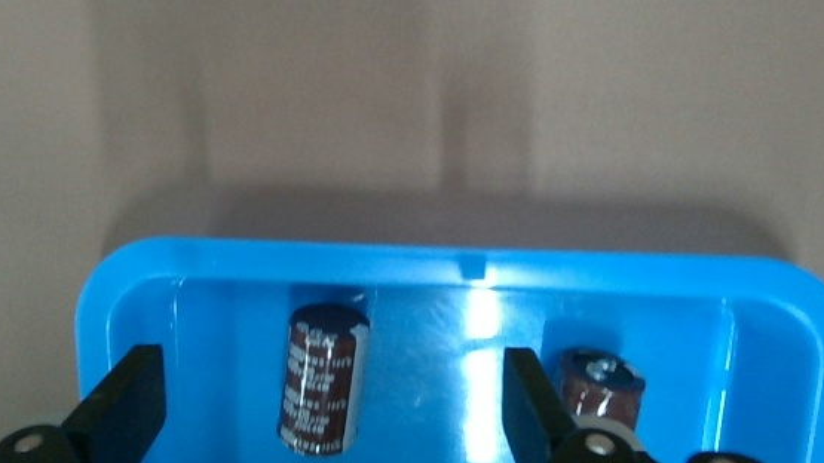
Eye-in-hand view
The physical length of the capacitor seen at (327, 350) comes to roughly 5.1 centimetres.
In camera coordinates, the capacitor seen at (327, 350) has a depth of 19.3 centimetres.
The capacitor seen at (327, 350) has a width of 2.7 centimetres.
